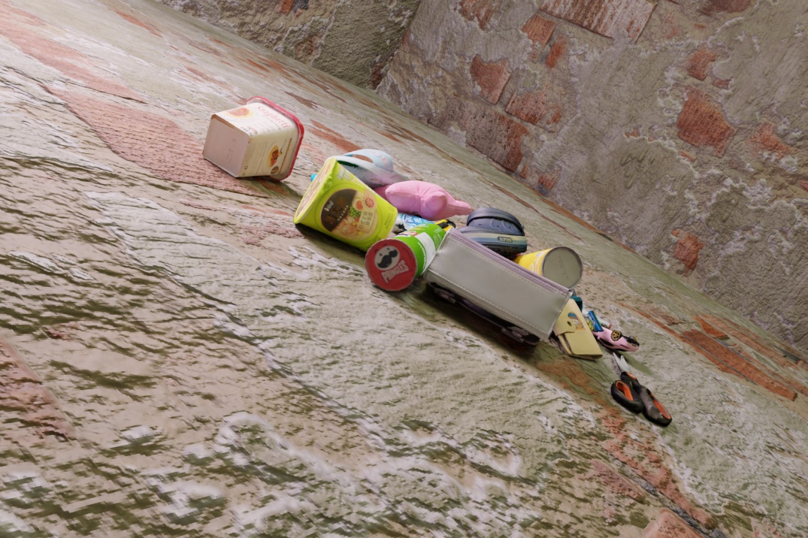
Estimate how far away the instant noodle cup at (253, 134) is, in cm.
109.6
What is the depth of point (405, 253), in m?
0.988
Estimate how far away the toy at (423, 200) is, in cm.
134.3
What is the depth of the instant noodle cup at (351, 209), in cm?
101.3
